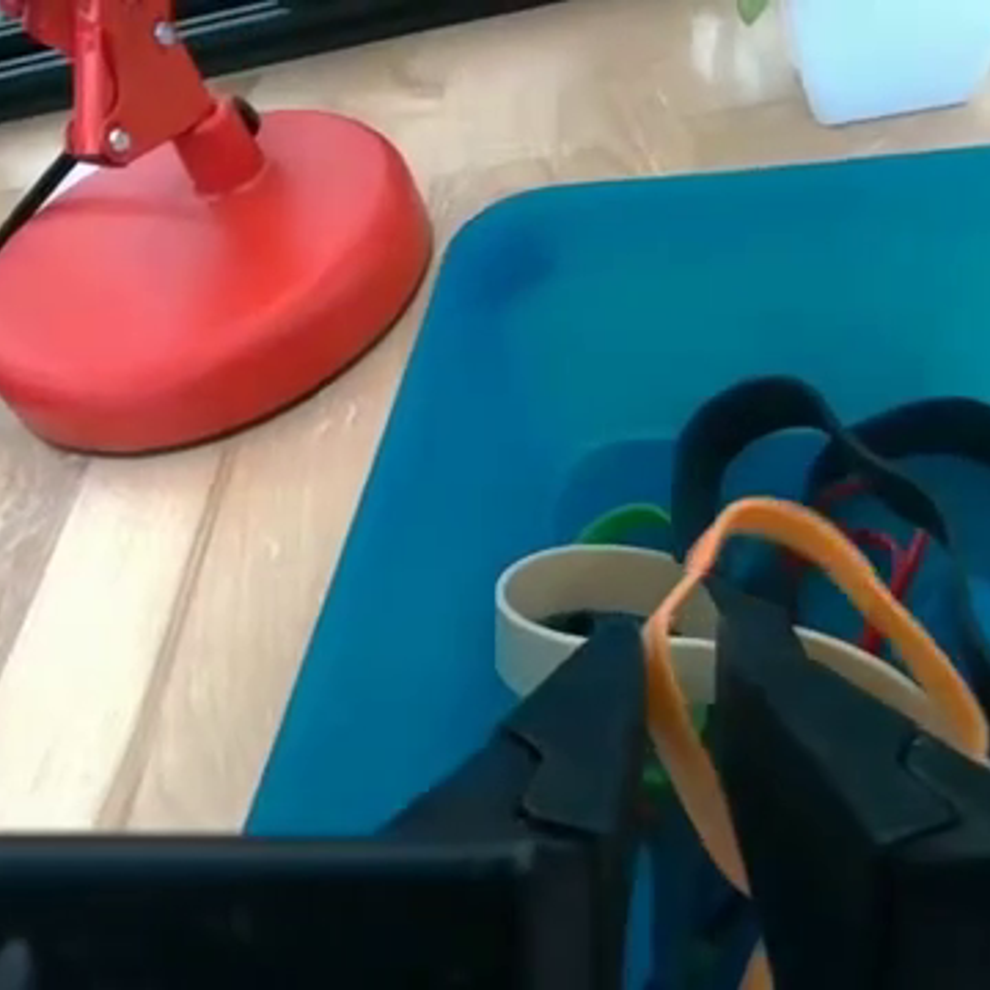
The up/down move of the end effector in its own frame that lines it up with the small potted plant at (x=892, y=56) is 8.9cm up.
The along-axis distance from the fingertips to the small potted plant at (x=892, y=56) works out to 20.5cm.
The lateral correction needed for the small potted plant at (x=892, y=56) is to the right.
